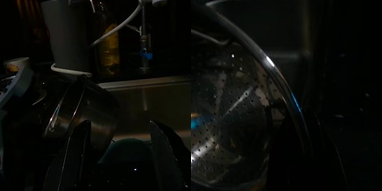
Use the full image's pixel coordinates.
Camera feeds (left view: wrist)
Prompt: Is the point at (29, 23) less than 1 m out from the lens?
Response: yes

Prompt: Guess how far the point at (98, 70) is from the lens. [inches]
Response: Somewhere near 26.4 in.

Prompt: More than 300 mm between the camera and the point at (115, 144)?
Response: yes

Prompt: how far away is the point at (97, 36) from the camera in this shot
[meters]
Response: Estimated at 0.630 m.

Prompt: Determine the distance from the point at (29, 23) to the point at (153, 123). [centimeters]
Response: About 71.3 cm.

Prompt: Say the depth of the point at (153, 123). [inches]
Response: That's 4.3 in.

